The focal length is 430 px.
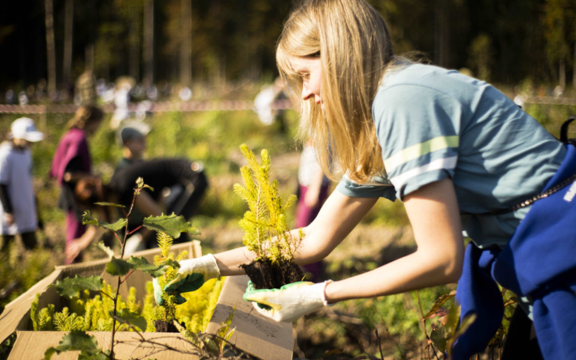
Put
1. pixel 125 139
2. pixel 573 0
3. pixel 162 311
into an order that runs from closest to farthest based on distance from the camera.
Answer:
pixel 162 311 → pixel 125 139 → pixel 573 0

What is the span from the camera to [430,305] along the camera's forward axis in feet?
9.73

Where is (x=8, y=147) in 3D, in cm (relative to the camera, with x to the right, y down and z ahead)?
(-255, -30, 393)

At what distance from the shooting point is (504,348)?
3.86ft

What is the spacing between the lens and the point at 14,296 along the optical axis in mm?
2207

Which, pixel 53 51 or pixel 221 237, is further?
pixel 53 51

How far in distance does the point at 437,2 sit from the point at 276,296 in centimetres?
2398

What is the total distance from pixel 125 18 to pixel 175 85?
26.7ft

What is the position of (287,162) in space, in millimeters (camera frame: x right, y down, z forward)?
(-18, -342, 8594)

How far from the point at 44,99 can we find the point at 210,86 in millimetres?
12474

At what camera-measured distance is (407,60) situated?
43.1 inches

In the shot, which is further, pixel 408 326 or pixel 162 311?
pixel 408 326

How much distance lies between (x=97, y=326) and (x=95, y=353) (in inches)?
19.1

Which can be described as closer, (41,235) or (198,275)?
(198,275)

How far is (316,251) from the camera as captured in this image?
1.38m

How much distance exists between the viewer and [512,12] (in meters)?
14.5

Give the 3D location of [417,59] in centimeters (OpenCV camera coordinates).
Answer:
(40, -37, 132)

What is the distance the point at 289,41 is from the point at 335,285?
0.65 meters

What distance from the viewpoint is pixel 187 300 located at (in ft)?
5.24

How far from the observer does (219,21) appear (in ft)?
94.2

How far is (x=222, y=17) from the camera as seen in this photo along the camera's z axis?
29.0 metres

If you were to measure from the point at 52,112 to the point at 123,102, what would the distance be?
6.86ft

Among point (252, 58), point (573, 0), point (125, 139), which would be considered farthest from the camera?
point (252, 58)
